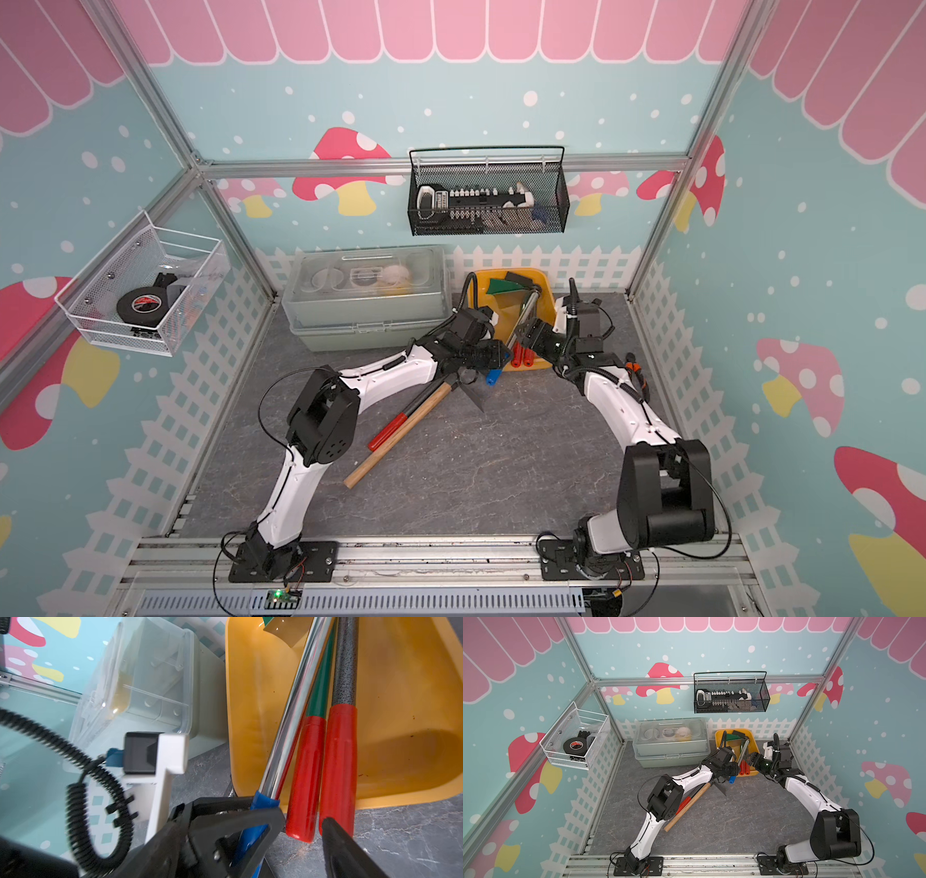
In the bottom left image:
- Report the horizontal and vertical correction that brings the gripper in line with the box located at (419, 713). In centimeters, please.
= right by 18.2 / up by 1.3
- left/right + up/down from the gripper's centerline to the shaft located at (303, 669)
In centimeters, please.
= right by 5.3 / up by 5.5
- What depth does the camera see the shaft located at (303, 669) at (centimeters)? Digits only.
= 18.4
